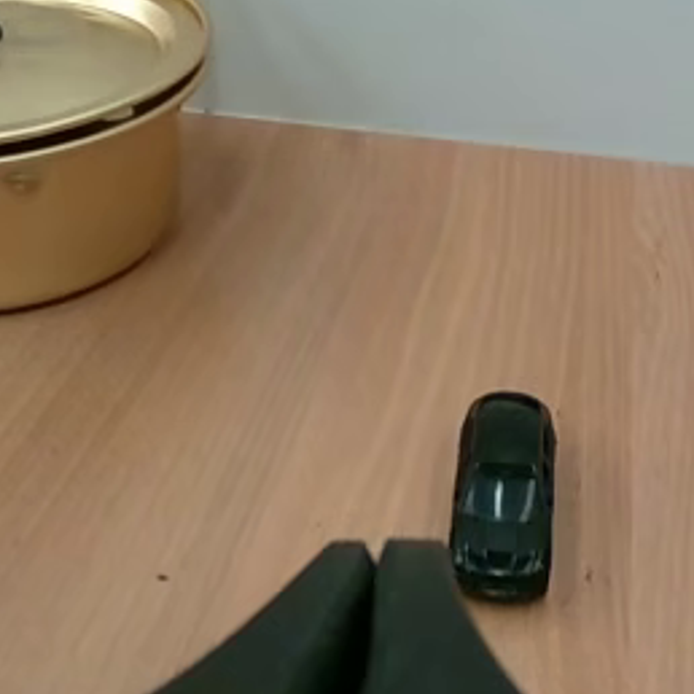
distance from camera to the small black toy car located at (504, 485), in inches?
The small black toy car located at (504, 485) sits about 11 in away.
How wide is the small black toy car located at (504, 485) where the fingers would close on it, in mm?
Around 26 mm, I'd say.
